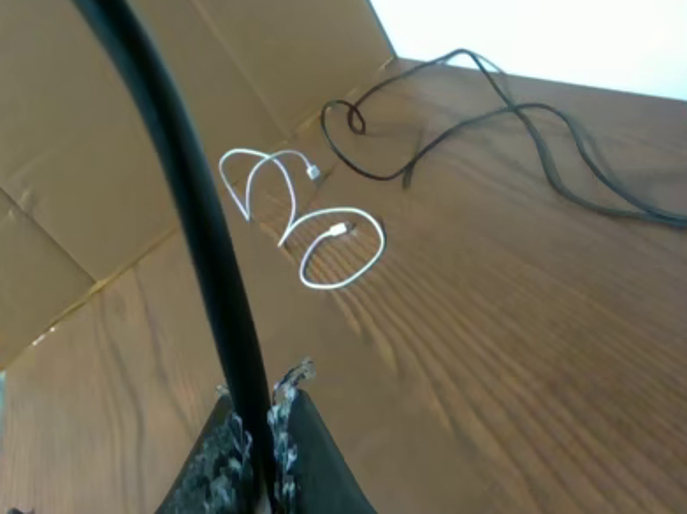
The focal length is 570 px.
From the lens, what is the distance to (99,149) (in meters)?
0.785

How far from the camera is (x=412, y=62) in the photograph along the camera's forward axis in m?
0.894

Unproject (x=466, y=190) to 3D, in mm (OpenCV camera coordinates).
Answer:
(122, -68, 601)

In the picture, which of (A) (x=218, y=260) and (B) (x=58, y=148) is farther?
(B) (x=58, y=148)

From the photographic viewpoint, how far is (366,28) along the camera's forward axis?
2.924ft

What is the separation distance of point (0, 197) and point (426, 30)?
2.129ft

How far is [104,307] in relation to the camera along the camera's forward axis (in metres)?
0.819

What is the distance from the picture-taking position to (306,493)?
0.070 metres

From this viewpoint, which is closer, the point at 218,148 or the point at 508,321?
the point at 508,321

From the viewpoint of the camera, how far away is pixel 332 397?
1.599 feet

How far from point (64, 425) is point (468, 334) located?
49.0cm

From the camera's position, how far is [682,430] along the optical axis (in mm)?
352

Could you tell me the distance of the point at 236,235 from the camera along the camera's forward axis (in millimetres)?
774

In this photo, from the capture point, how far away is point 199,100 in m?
0.822

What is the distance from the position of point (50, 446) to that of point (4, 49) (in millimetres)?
510

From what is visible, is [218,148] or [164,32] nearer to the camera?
[164,32]

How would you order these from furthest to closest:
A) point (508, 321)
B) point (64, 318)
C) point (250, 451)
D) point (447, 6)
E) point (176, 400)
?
point (64, 318) → point (447, 6) → point (176, 400) → point (508, 321) → point (250, 451)

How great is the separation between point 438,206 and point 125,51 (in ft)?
1.795

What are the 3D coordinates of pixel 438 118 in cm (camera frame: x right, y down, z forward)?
(11.5, -17.3, 73.1)

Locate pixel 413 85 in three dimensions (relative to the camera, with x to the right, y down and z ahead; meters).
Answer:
(0.097, -0.245, 0.829)

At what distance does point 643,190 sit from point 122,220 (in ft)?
2.215

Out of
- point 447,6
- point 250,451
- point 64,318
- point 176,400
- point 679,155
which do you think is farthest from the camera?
point 64,318

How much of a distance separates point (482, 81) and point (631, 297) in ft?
1.321
